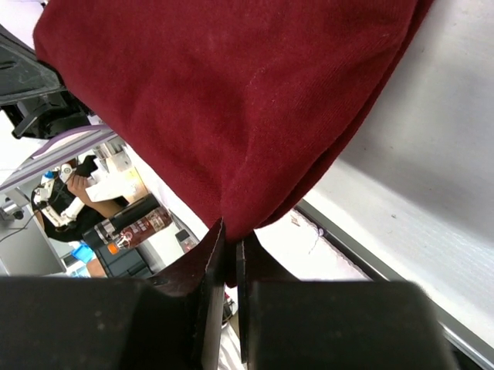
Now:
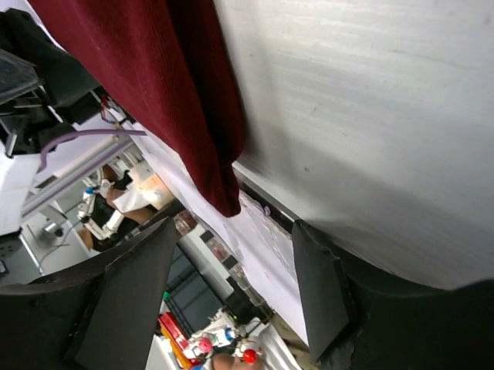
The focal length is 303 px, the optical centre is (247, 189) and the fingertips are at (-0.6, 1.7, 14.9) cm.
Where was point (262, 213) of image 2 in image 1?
[316, 234]
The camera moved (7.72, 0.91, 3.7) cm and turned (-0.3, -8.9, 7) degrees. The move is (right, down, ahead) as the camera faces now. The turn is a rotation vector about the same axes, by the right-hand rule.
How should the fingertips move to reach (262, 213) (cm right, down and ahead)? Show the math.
Same point in image 1: (316, 234)
Lens distortion: small
With the camera's turn undone = (316, 234) rotated by (0.3, 8.9, -7) degrees = (373, 222)
Parallax in x = 373 - 262 = 111 px
Pixels from centre = 373 - 247 = 126 px
Depth = (focal length * move right - pixels from centre * move ahead) / parallax = (303 * 7.72 - 126 * 3.7) / 111 = (2339.16 - 466.2) / 111 = 1872.96 / 111 = 16.9 cm
Right of the camera = (x - centre x) * depth / focal length = (262 - 247) * 16.9 / 303 = 0.8 cm
Down from the camera = (y - centre y) * depth / focal length = (213 - 189) * 16.9 / 303 = 1.3 cm
From the fingertips = (right, down, depth) - fingertips = (0.8, 1.3, 16.9) - (-0.6, 1.7, 14.9) = (1.4, -0.4, 2.0) cm
Would closing now pinch that exact spot? maybe
